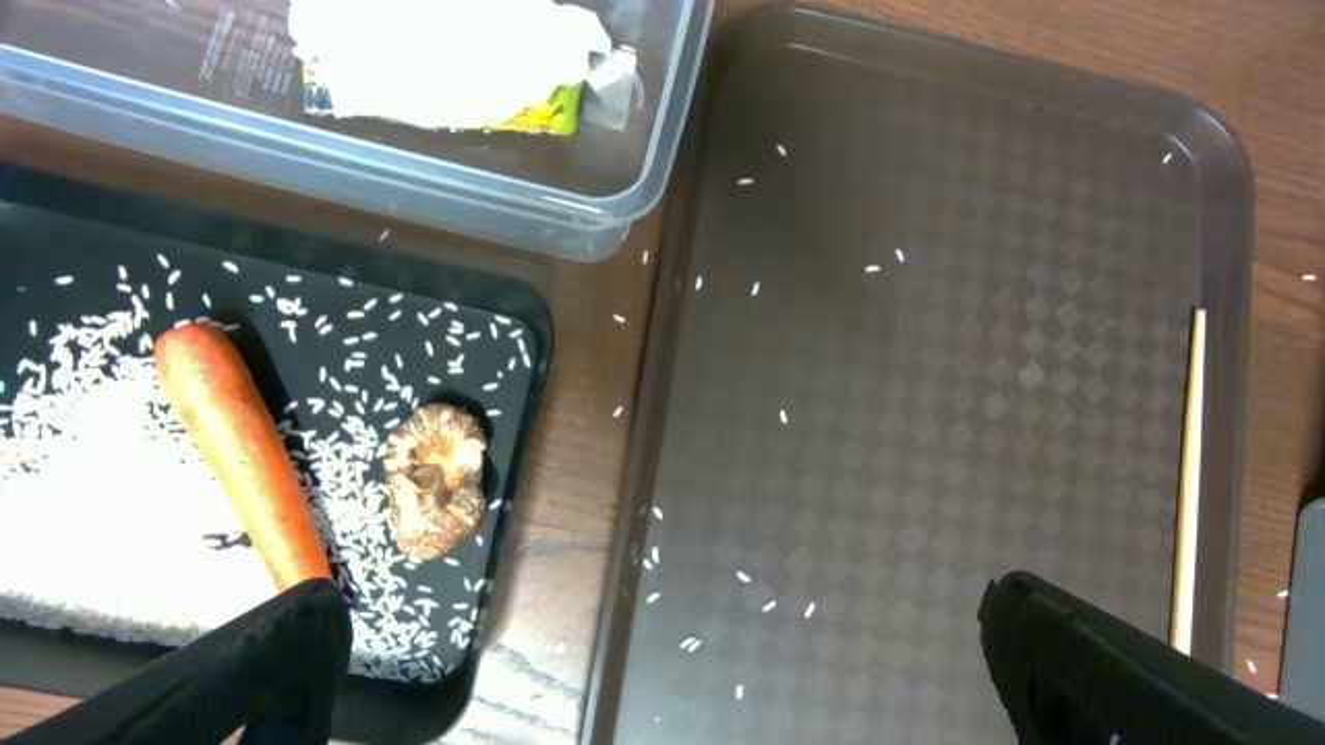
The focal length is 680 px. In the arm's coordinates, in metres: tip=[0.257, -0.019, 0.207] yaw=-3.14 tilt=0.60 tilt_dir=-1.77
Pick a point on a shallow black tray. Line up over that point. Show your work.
Shallow black tray: at (986, 230)
Where the gripper would land: (601, 507)
Offset right in the picture ≈ 0.191 m
Offset up in the picture ≈ 0.140 m
Picture right, in the arm's axes = (cos(yaw), sin(yaw)) = (cos(-3.14), sin(-3.14)) = (-1.000, -0.002)
Picture up, in the arm's axes = (-sin(yaw), cos(yaw)) = (0.002, -1.000)
Move = offset right · picture right + offset up · picture up = 0.191 · (-1.000, -0.002) + 0.140 · (0.002, -1.000) = (-0.191, -0.140) m
Target = tip + move = (0.257, -0.019) + (-0.191, -0.140) = (0.066, -0.159) m
Length of the move = √((-0.191)² + (-0.140)²) = 0.237 m
Already lined up (within 0.02 m)? 0.237 ≥ 0.02, so no
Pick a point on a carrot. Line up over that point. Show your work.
Carrot: at (210, 385)
Where the gripper would land: (601, 507)
Offset right in the picture ≈ -0.158 m
Offset up in the picture ≈ 0.048 m
Picture right, in the arm's axes = (cos(yaw), sin(yaw)) = (cos(-3.14), sin(-3.14)) = (-1.000, -0.002)
Picture up, in the arm's axes = (-sin(yaw), cos(yaw)) = (0.002, -1.000)
Move = offset right · picture right + offset up · picture up = -0.158 · (-1.000, -0.002) + 0.048 · (0.002, -1.000) = (0.158, -0.048) m
Target = tip + move = (0.257, -0.019) + (0.158, -0.048) = (0.415, -0.067) m
Length of the move = √(0.158² + (-0.048)²) = 0.165 m
Already lined up (within 0.02 m)? 0.165 ≥ 0.02, so no
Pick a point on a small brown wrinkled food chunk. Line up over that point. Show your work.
Small brown wrinkled food chunk: at (435, 443)
Where the gripper would land: (601, 507)
Offset right in the picture ≈ -0.071 m
Offset up in the picture ≈ 0.027 m
Picture right, in the arm's axes = (cos(yaw), sin(yaw)) = (cos(-3.14), sin(-3.14)) = (-1.000, -0.002)
Picture up, in the arm's axes = (-sin(yaw), cos(yaw)) = (0.002, -1.000)
Move = offset right · picture right + offset up · picture up = -0.071 · (-1.000, -0.002) + 0.027 · (0.002, -1.000) = (0.071, -0.027) m
Target = tip + move = (0.257, -0.019) + (0.071, -0.027) = (0.328, -0.046) m
Length of the move = √(0.071² + (-0.027)²) = 0.076 m
Already lined up (within 0.02 m)? 0.076 ≥ 0.02, so no
